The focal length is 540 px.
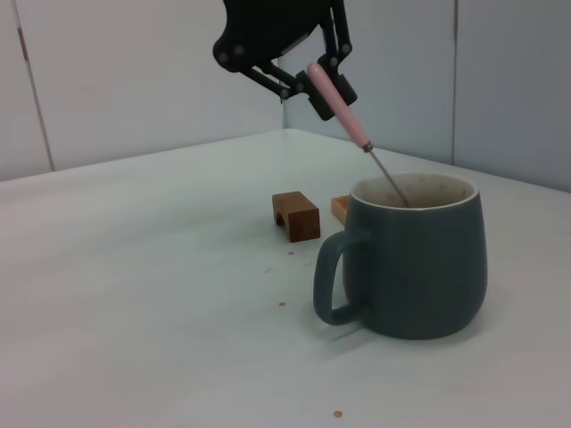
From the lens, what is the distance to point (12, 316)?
40.6 centimetres

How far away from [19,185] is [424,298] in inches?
25.08

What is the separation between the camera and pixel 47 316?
0.40 m

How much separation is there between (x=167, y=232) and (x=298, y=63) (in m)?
0.49

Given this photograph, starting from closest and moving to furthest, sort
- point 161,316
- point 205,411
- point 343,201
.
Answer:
1. point 205,411
2. point 161,316
3. point 343,201

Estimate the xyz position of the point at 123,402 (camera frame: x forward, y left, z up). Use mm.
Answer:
(306, 94, -105)

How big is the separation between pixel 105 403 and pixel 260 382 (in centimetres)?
8.7

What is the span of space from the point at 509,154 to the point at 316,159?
0.27 metres

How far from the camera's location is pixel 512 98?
61.4cm

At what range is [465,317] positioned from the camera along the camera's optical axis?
34.0cm

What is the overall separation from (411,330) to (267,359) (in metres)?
0.09

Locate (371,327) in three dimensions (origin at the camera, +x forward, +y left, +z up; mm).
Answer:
(355, -53, -74)

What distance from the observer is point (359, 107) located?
0.83 metres

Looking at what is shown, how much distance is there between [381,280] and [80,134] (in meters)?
0.66

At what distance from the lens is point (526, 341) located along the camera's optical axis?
334 millimetres

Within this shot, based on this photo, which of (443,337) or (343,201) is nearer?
(443,337)

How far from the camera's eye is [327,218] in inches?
22.01

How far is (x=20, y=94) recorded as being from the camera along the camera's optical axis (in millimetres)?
790

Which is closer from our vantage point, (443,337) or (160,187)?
(443,337)

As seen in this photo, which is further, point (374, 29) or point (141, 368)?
point (374, 29)

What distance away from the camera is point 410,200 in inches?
14.67

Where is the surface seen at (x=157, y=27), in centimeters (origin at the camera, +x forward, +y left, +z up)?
(85.3, 21.0, 29.4)

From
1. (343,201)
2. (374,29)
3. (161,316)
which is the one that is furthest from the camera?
(374,29)
